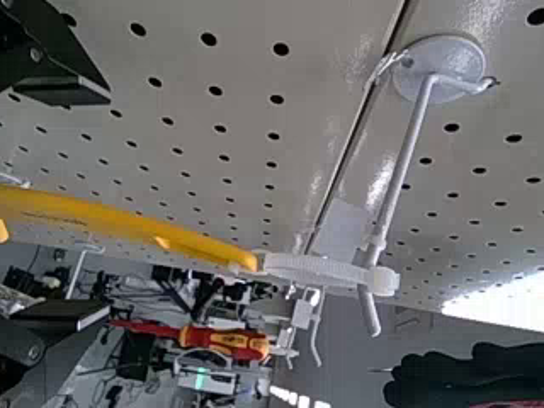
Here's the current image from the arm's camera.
[request] How far off is the white hook located at <400, 160> from whoever took this picture? Use a full sentence.
[reply] Seen from the camera, the white hook located at <400, 160> lies at a depth of 12.4 centimeters.
[request] In this image, which is closer: the yellow handle located at <106, 225> or the surface at <515, 373>? Use a full sentence.
[reply] Between the yellow handle located at <106, 225> and the surface at <515, 373>, the lens is nearest to the yellow handle located at <106, 225>.
[request] Which object, the surface at <332, 252> or the surface at <118, 272>, has more distance to the camera? Use a full sentence.
[reply] Of the pair the surface at <332, 252> and the surface at <118, 272>, the one farther out is the surface at <118, 272>.
